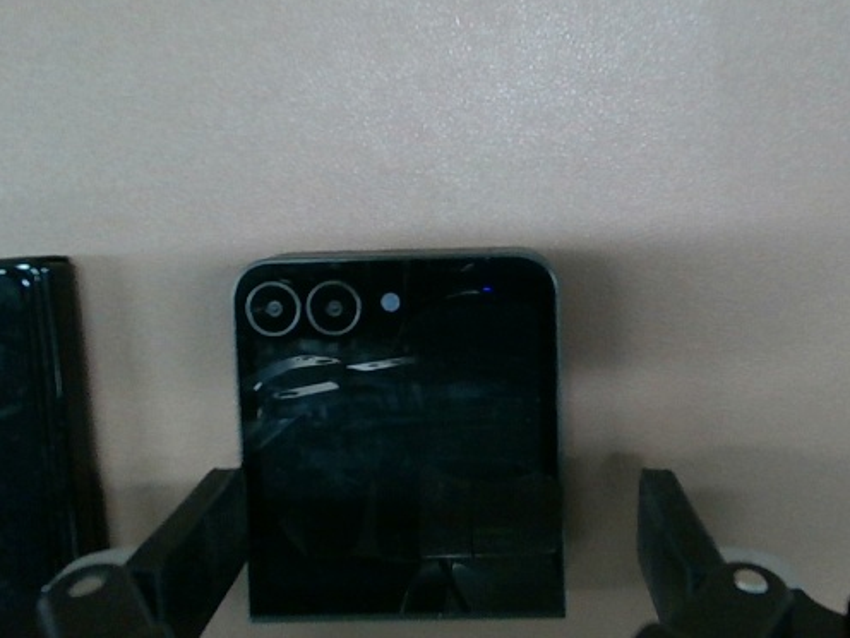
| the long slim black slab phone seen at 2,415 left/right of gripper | left |
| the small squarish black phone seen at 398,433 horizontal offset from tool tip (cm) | left 0.8 |
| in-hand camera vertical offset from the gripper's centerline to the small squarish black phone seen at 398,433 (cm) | up 2.3 |
